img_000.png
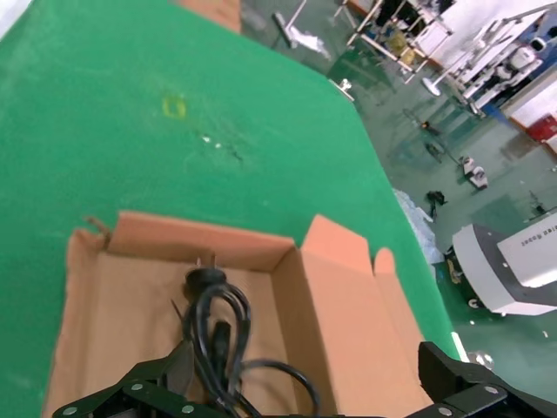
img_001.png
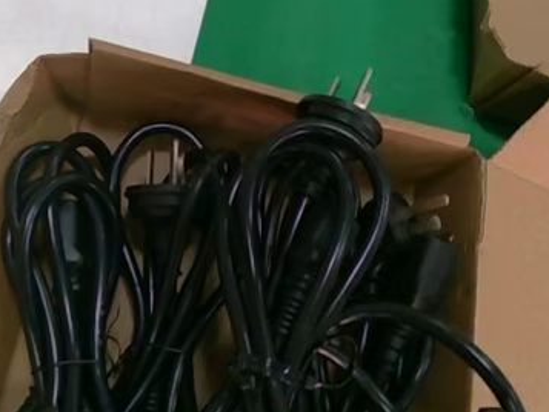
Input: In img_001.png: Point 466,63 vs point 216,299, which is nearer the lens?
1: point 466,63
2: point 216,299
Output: 2
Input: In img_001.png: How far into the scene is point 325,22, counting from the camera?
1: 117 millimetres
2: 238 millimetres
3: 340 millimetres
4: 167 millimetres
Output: 3
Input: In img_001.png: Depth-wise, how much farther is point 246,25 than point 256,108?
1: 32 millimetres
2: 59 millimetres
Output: 2
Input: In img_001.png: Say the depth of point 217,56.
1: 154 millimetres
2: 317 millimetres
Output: 2
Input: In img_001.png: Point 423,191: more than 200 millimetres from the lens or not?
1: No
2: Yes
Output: 2
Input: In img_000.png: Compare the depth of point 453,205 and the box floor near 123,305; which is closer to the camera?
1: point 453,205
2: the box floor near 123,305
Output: 2
